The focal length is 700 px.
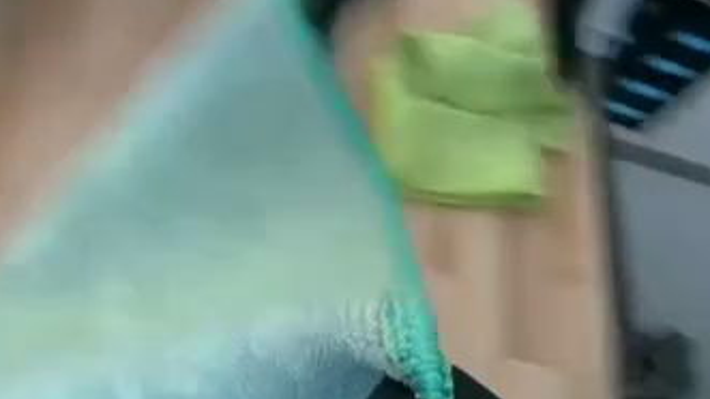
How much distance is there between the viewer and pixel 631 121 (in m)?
0.90

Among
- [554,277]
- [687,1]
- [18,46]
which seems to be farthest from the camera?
[687,1]

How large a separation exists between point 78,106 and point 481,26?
32.2cm

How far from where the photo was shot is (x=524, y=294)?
516 mm

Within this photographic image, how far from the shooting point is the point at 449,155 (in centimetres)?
54.5

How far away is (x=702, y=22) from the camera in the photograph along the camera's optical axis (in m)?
0.76

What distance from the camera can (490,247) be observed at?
0.53 metres

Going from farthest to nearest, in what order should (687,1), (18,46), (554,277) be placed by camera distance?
(687,1) > (554,277) > (18,46)

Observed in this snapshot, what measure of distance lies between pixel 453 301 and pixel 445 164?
110mm

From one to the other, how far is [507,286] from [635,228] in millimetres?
1434

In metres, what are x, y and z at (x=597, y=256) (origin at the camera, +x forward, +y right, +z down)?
(0.559, 0.198, 0.047)

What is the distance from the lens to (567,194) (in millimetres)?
580

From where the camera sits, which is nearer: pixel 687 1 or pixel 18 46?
pixel 18 46

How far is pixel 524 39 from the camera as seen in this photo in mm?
575

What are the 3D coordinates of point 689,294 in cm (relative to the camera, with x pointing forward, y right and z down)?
(176.6, 87.2, 24.8)

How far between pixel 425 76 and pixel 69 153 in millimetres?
267

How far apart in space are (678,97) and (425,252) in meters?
0.51

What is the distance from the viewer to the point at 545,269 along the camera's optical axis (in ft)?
1.75

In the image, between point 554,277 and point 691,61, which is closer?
point 554,277

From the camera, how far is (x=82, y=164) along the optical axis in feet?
1.47

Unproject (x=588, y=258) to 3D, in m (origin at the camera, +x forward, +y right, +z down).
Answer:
(0.555, 0.189, 0.048)

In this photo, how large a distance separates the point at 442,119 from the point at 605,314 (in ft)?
0.65
